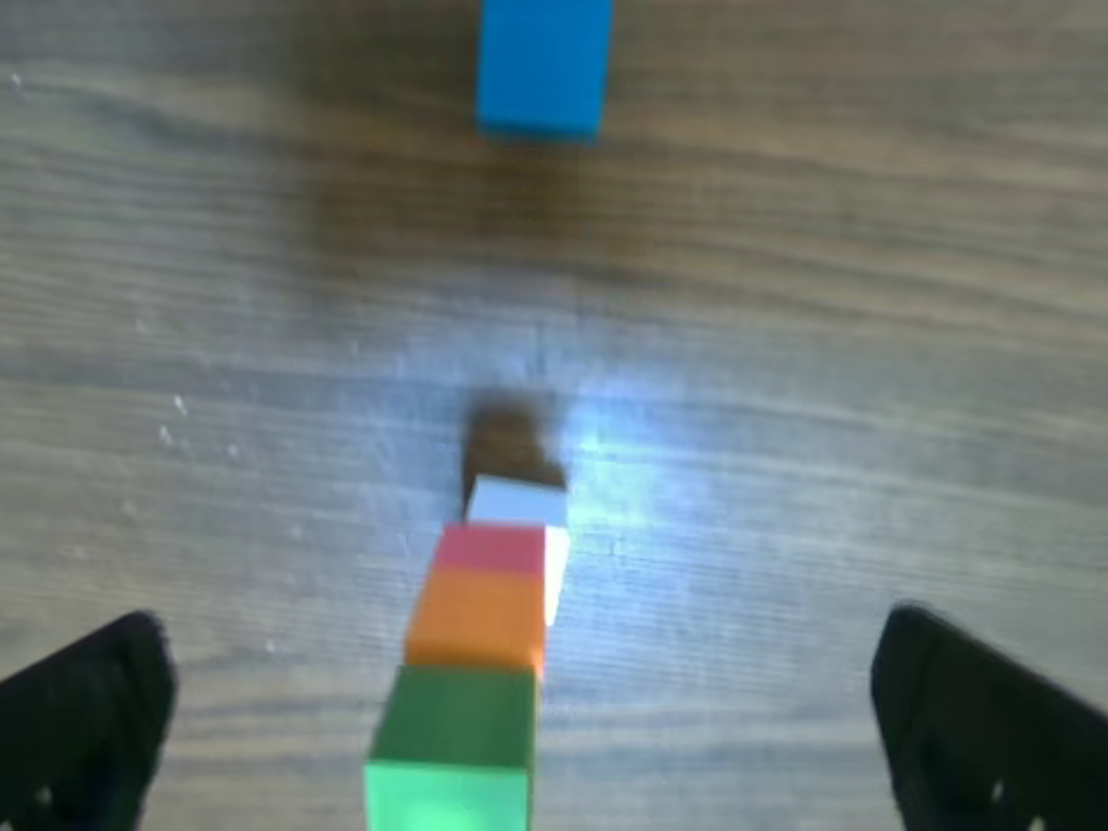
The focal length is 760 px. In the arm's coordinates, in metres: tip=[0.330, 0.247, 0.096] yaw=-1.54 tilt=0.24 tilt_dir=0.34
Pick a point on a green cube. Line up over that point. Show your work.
Green cube: pixel (451, 760)
Where the gripper would land: (540, 427)
Gap right in the picture: about -0.009 m
Gap up in the picture: about -0.027 m
Picture right, in the arm's axes = (cos(yaw), sin(yaw)) = (cos(-1.54), sin(-1.54)) = (0.031, -1.000)
Picture up, in the arm's axes = (-sin(yaw), cos(yaw)) = (1.000, 0.031)
Move = gap right * picture right + gap up * picture up = -0.009 * (0.031, -1.000) + (-0.027) * (1.000, 0.031) = (-0.027, 0.008) m
Goal = tip + move = (0.330, 0.247) + (-0.027, 0.008) = (0.303, 0.255) m
Length of the move = sqrt((-0.027)^2 + 0.008^2) = 0.028 m
Already lined up (within 0.02 m)? 0.028 >= 0.02, so no
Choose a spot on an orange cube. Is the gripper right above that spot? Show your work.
Orange cube: pixel (476, 626)
Where the gripper would land: (540, 427)
Gap right in the picture: about -0.009 m
Gap up in the picture: about -0.021 m
Picture right, in the arm's axes = (cos(yaw), sin(yaw)) = (cos(-1.54), sin(-1.54)) = (0.031, -1.000)
Picture up, in the arm's axes = (-sin(yaw), cos(yaw)) = (1.000, 0.031)
Move = gap right * picture right + gap up * picture up = -0.009 * (0.031, -1.000) + (-0.021) * (1.000, 0.031) = (-0.021, 0.008) m
Goal = tip + move = (0.330, 0.247) + (-0.021, 0.008) = (0.309, 0.255) m
Length of the move = sqrt((-0.021)^2 + 0.008^2) = 0.022 m
Lined up (within 0.02 m)? 0.022 >= 0.02, so no
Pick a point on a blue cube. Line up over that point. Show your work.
Blue cube: pixel (543, 35)
Where the gripper would land: (540, 427)
Gap right in the picture: about 0.000 m
Gap up in the picture: about 0.092 m
Picture right, in the arm's axes = (cos(yaw), sin(yaw)) = (cos(-1.54), sin(-1.54)) = (0.031, -1.000)
Picture up, in the arm's axes = (-sin(yaw), cos(yaw)) = (1.000, 0.031)
Move = gap right * picture right + gap up * picture up = 0.000 * (0.031, -1.000) + 0.092 * (1.000, 0.031) = (0.092, 0.003) m
Goal = tip + move = (0.330, 0.247) + (0.092, 0.003) = (0.422, 0.250) m
Length of the move = sqrt(0.092^2 + 0.003^2) = 0.092 m
Already lined up (within 0.02 m)? 0.092 >= 0.02, so no
